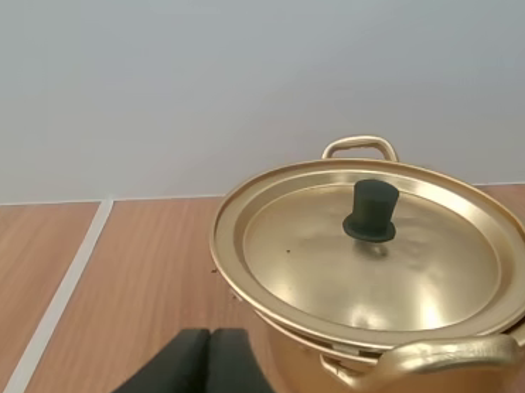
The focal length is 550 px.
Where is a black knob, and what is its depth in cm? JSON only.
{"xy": [370, 224], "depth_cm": 27.8}
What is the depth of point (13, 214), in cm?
49.2
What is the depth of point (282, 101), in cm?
46.0
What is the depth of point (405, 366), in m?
0.195
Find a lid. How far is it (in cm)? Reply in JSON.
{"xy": [361, 252], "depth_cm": 27.5}
